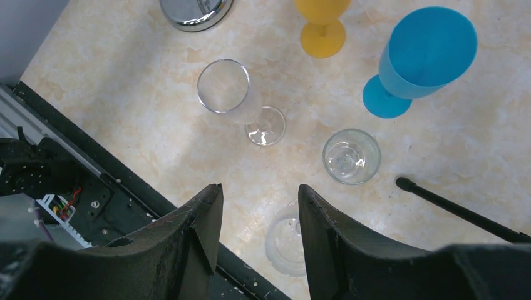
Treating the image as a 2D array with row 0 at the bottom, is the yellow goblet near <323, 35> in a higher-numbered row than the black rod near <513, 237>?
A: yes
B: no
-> A: yes
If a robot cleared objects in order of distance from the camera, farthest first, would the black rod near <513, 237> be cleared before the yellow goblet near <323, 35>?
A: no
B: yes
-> A: no
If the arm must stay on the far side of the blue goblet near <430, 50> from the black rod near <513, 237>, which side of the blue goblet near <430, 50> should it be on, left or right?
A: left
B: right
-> A: left
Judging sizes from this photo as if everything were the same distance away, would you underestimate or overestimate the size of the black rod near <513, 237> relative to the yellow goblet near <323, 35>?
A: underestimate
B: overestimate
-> B: overestimate
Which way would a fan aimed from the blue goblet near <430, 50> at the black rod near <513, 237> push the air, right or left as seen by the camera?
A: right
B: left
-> A: right
